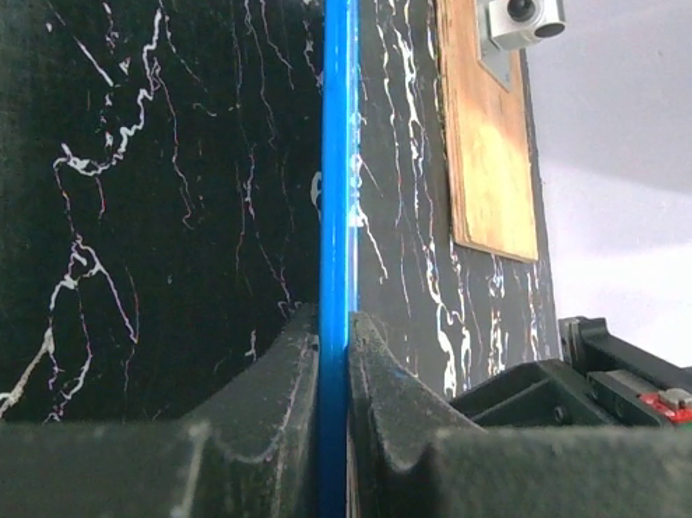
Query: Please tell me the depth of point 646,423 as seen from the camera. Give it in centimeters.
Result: 16.4 cm
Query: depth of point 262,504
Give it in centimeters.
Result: 4.9 cm
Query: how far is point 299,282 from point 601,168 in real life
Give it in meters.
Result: 0.614 m
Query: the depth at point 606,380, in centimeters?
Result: 19.3 cm
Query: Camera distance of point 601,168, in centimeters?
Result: 78.1 cm
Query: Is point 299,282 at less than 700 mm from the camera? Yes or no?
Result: yes
